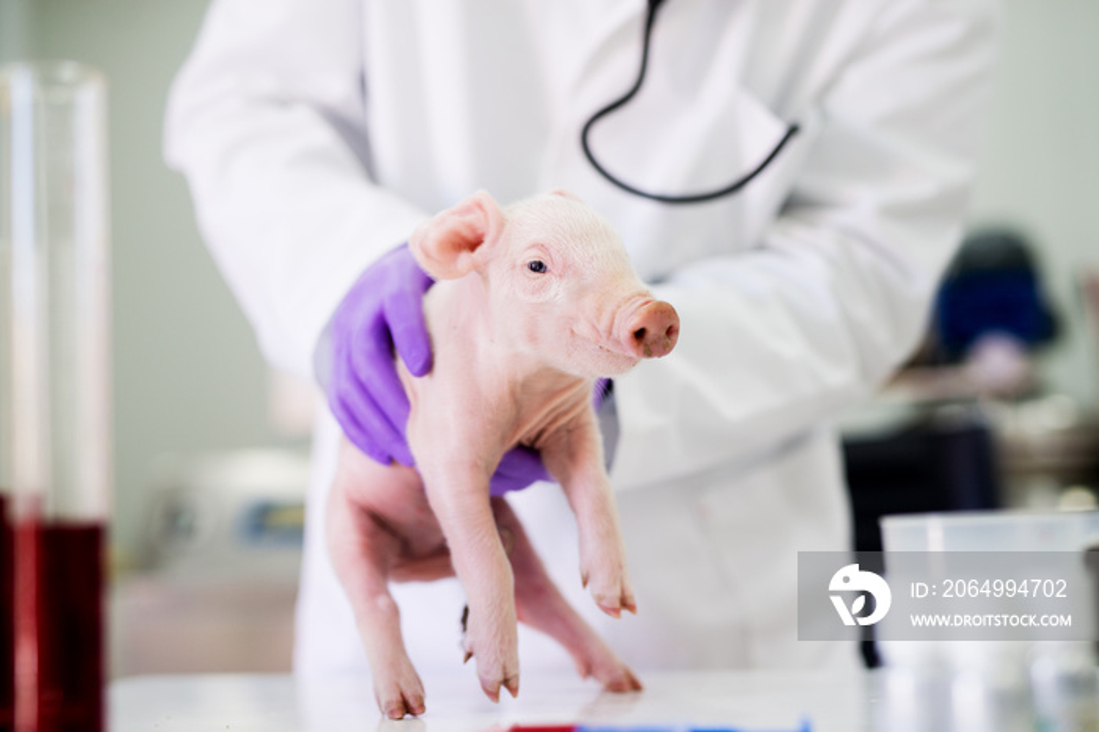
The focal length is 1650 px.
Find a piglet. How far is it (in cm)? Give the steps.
Pixel: (492, 404)
Endpoints: (421, 710), (558, 192)
Apparent span = sqrt((558 - 421)**2 + (710 - 192)**2) = 536 px
Actual span ~ 27.4 cm
Depth = focal length * actual span / apparent span = 1650 * 27.4 / 536 = 84.3 cm
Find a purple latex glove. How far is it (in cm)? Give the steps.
Pixel: (376, 368)
Endpoints: (347, 292), (495, 494)
Apparent span = sqrt((495 - 347)**2 + (494 - 292)**2) = 250 px
Actual span ~ 13.3 cm
Depth = focal length * actual span / apparent span = 1650 * 13.3 / 250 = 87.8 cm
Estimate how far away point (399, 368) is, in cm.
87.7
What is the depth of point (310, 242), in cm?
111.0
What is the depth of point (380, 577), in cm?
90.8
